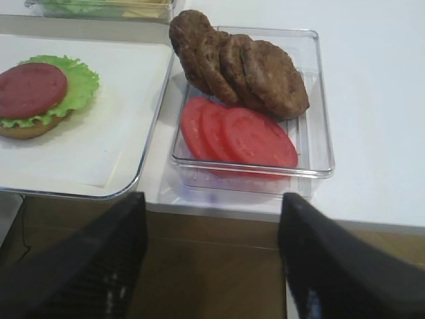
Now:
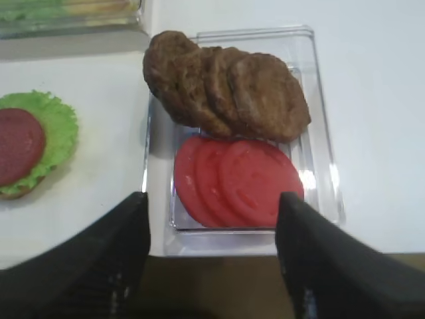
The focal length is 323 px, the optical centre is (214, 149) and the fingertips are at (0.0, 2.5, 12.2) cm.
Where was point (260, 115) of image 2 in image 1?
[265, 82]
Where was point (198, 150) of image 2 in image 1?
[205, 106]
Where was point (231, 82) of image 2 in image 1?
[243, 56]
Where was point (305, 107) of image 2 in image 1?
[305, 95]
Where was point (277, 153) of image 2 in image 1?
[275, 127]
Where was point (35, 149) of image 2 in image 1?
[56, 94]
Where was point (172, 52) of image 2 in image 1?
[196, 26]
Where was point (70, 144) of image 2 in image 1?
[89, 96]
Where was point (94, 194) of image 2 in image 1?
[101, 143]
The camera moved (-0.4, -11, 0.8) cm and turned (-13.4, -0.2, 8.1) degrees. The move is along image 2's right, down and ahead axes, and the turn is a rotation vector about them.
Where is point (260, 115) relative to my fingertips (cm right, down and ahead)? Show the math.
Same point in image 1: (265, 82)
Lens distortion: small
With the camera's turn undone = (265, 82) rotated by (13.4, 0.2, -8.1) degrees = (254, -10)
Parallax in y = -10 − 115 = -125 px
Pixels from centre = -10 − 149 = -159 px
Depth = (focal length × move down − pixels from centre × move ahead) ÷ parallax = (323 × (-11) − (-159) × 0.8) ÷ (-125) = (-3553 − (-127.2)) ÷ (-125) = -3425.8 ÷ (-125) = 27.4 cm
Right of the camera = (x − centre x) × depth ÷ focal length = (260 − 214) × 27.4 ÷ 323 = 3.9 cm
Down from the camera = (y − centre y) × depth ÷ focal length = (115 − 149) × 27.4 ÷ 323 = -2.9 cm
Offset = (right, down, depth) − fingertips = (3.9, -2.9, 27.4) − (0.0, 2.5, 12.2) = (3.9, -5.4, 15.2) cm
Would the fingertips close on that exact spot? no
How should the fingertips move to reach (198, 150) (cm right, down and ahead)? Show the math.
Same point in image 1: (205, 106)
Lens distortion: small
With the camera's turn undone = (205, 106) rotated by (13.4, 0.2, -8.1) degrees = (194, 27)
Parallax in y = 27 − 150 = -123 px
Pixels from centre = 27 − 149 = -122 px
Depth = (focal length × move down − pixels from centre × move ahead) ÷ parallax = (323 × (-11) − (-122) × 0.8) ÷ (-123) = (-3553 − (-97.6)) ÷ (-123) = -3455.4 ÷ (-123) = 28.1 cm
Right of the camera = (x − centre x) × depth ÷ focal length = (198 − 214) × 28.1 ÷ 323 = -1.4 cm
Down from the camera = (y − centre y) × depth ÷ focal length = (150 − 149) × 28.1 ÷ 323 = 0.1 cm
Offset = (right, down, depth) − fingertips = (-1.4, 0.1, 28.1) − (0.0, 2.5, 12.2) = (-1.4, -2.4, 15.9) cm
Would the fingertips close on that exact spot? no
